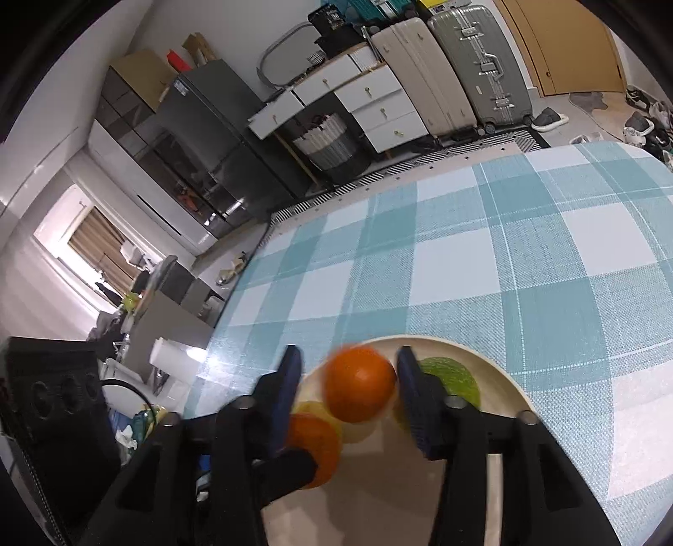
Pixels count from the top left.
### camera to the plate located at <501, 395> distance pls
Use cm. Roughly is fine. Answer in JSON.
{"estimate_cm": 13}

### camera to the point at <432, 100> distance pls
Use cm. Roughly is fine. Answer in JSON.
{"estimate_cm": 130}

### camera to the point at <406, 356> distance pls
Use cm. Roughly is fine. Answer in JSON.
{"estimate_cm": 11}

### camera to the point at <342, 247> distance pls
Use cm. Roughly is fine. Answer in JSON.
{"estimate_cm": 37}

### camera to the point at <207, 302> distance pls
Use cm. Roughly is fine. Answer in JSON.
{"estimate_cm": 183}

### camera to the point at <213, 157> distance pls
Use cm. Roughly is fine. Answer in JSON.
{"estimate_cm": 220}

